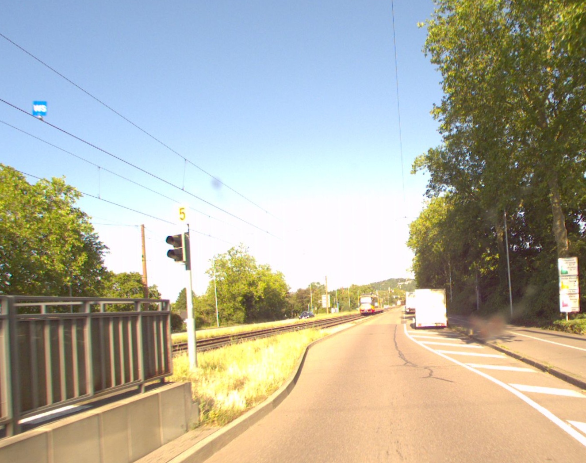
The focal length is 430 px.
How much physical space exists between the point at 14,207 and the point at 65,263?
569 centimetres

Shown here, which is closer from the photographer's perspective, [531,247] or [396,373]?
[396,373]

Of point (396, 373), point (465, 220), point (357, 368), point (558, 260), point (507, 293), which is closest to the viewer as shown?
point (396, 373)

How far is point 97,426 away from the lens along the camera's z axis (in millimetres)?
3794

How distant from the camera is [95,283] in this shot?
4208cm

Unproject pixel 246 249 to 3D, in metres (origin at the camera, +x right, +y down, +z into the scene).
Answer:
(-7.45, 3.33, 79.48)

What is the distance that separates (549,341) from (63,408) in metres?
13.5

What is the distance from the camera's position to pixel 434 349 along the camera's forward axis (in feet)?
44.7

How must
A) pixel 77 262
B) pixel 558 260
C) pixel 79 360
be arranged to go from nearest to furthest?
pixel 79 360 < pixel 558 260 < pixel 77 262

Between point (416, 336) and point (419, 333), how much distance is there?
93.2 inches

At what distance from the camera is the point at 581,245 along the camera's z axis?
58.9 feet

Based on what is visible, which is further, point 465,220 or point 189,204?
point 465,220

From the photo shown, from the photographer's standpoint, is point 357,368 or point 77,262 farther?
point 77,262

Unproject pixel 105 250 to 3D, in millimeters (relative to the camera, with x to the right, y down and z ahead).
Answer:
(-15196, 1976, 41024)

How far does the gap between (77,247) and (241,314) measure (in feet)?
131

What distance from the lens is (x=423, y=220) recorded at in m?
55.1

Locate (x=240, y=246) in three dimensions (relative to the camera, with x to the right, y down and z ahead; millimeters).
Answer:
(-8378, 2836, 79414)

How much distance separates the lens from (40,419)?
3562 mm

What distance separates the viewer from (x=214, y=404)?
5855mm

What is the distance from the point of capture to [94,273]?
41861 mm

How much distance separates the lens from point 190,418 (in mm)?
5096

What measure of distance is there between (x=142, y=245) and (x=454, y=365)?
148 feet

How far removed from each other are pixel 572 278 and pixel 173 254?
1534 centimetres
